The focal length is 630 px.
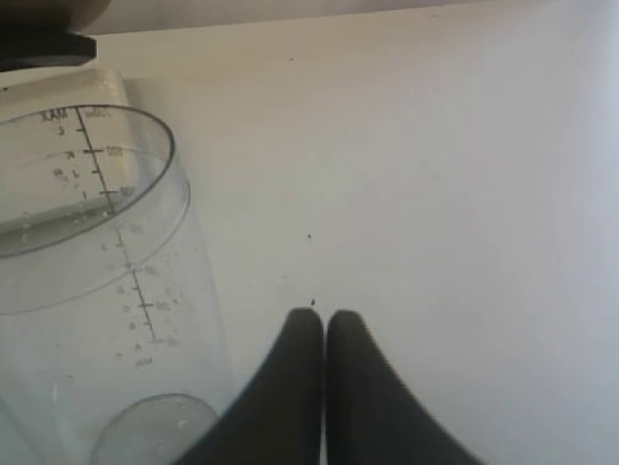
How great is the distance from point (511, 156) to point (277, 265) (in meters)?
0.20

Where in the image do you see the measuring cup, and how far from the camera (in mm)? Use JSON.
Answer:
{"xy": [59, 273], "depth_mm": 197}

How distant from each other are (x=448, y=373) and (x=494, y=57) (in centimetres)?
37.5

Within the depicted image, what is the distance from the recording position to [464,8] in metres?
0.69

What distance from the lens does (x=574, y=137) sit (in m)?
0.47

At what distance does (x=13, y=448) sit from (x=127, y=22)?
525 millimetres

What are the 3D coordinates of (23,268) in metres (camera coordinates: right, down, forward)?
(-0.084, 0.010, 0.190)

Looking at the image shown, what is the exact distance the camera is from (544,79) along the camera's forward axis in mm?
549

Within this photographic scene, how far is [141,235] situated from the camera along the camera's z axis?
0.692ft

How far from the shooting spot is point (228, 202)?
1.475ft

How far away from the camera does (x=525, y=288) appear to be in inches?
14.11

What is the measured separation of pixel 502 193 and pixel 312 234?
132mm

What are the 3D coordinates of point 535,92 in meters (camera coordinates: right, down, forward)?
(0.191, -0.118, 0.532)

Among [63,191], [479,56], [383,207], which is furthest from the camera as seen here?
[479,56]

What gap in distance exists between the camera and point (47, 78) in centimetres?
62.4

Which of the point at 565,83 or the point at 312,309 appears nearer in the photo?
the point at 312,309

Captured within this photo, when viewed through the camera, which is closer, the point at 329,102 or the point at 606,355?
the point at 606,355

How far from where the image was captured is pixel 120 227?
20.2cm
